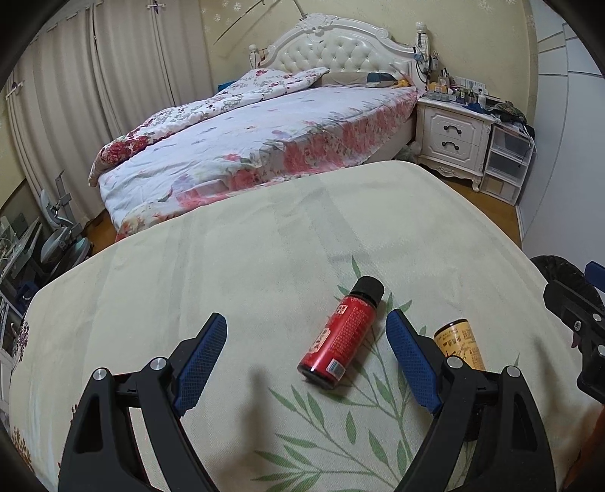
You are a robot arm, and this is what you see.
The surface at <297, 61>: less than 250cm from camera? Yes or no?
Yes
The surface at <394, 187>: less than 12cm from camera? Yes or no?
No
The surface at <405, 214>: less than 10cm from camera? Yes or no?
No
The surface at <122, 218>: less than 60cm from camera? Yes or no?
Yes
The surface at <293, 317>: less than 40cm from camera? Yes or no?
Yes
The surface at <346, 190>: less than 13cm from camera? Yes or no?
No
